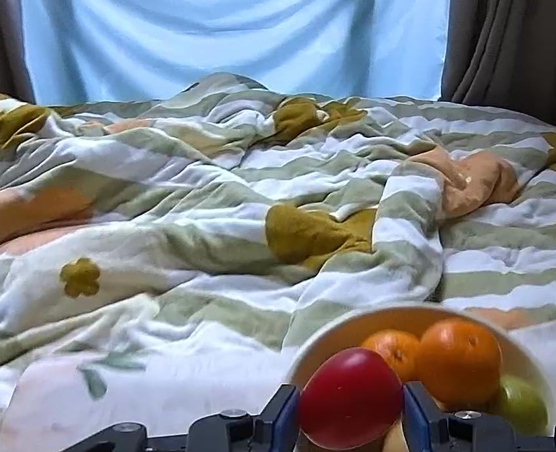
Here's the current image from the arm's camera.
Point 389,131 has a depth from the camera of 105.6 cm.
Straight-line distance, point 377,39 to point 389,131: 49.7 cm.
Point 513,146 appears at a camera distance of 96.2 cm.
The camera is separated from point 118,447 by 8.7 cm.
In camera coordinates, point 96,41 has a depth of 137.4 cm.
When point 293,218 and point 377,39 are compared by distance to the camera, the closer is point 293,218.
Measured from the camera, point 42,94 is 142.1 cm away.
